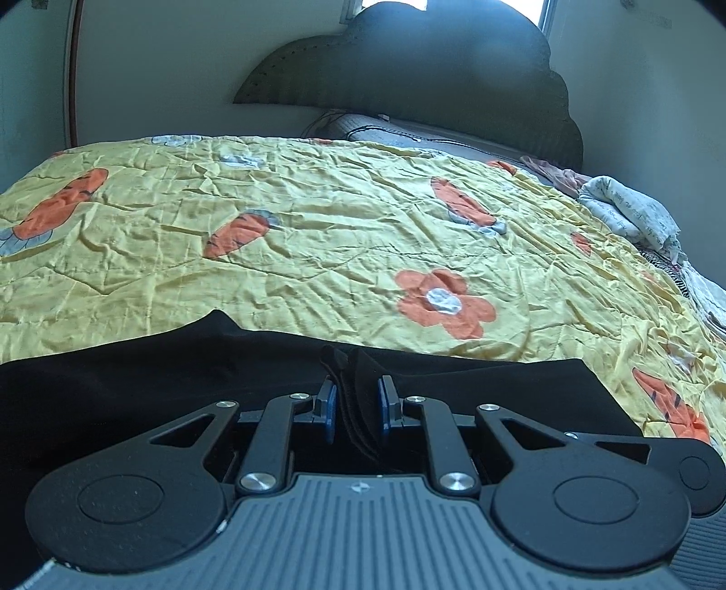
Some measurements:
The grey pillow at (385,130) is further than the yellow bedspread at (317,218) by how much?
~662 mm
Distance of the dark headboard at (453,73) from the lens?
~1234 mm
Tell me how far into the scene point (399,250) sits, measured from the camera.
~355 mm
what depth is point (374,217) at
~402 mm
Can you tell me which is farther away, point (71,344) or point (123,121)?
Point (123,121)
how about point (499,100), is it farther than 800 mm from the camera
Yes
